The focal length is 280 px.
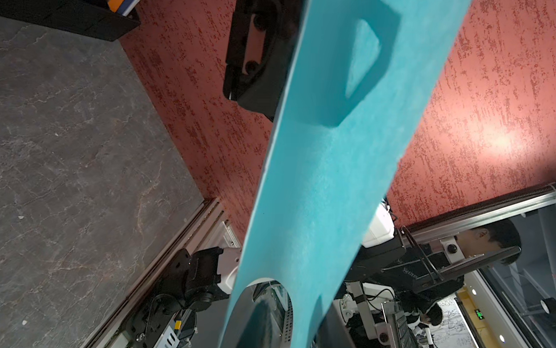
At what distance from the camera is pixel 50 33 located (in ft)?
1.745

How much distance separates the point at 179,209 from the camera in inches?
27.90

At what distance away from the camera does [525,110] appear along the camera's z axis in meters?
0.624

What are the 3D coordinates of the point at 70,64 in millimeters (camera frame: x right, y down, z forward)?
(-393, -198, 549)

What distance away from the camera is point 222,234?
826 millimetres

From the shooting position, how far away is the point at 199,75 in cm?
73.5

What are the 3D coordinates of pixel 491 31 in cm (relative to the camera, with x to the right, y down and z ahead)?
(47.8, -29.8, 58.0)

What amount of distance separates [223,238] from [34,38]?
57.5cm

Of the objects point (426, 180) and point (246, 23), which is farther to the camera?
point (426, 180)

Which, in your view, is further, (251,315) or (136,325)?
(136,325)

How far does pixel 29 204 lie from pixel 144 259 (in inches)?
8.22

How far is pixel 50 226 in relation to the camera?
1.450 ft

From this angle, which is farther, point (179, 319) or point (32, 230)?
point (179, 319)

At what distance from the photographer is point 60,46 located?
1.780 feet

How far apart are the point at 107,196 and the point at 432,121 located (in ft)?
2.382

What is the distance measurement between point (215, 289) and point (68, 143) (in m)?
0.343

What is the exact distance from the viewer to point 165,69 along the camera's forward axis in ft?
2.449
